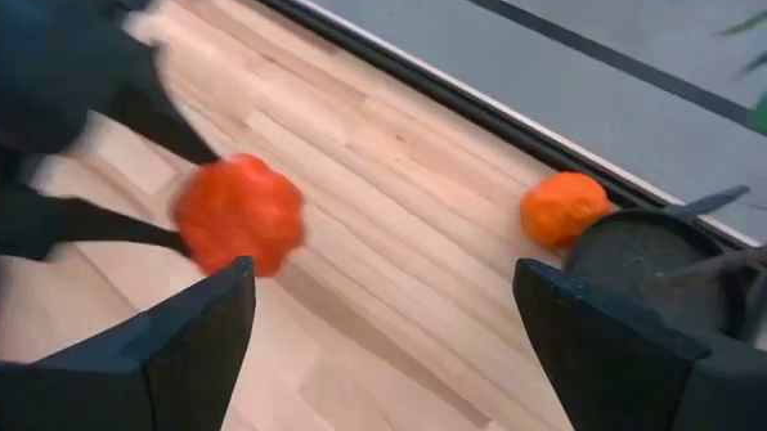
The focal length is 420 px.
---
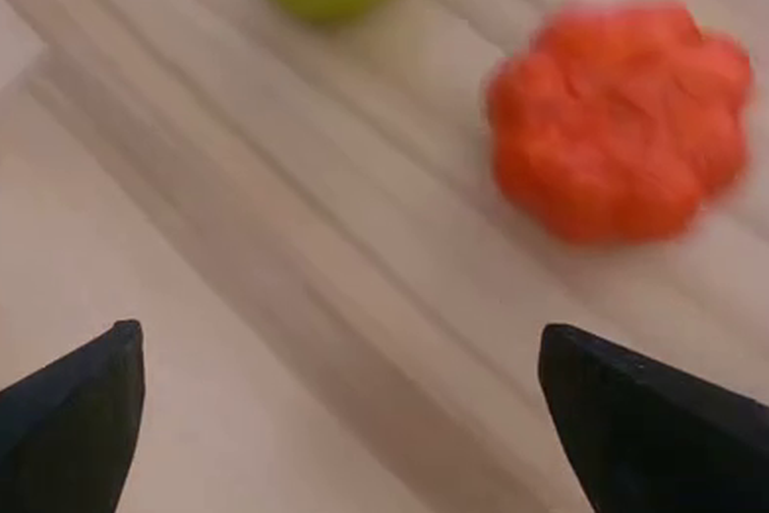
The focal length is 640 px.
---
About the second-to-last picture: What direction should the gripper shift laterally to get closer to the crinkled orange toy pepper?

left

